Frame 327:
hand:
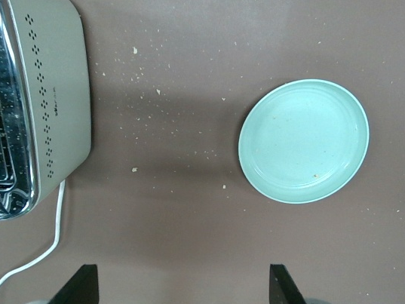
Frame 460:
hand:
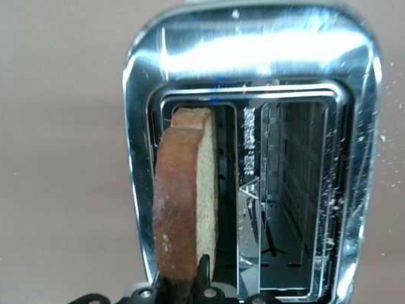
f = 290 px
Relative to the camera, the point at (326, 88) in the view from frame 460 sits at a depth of 16.1 centimeters.
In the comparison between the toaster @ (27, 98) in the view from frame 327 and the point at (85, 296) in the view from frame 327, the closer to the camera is the point at (85, 296) in the view from frame 327.
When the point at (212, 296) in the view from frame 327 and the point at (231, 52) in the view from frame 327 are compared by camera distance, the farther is the point at (212, 296) in the view from frame 327.
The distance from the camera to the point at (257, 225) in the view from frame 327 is 52.2 centimeters.
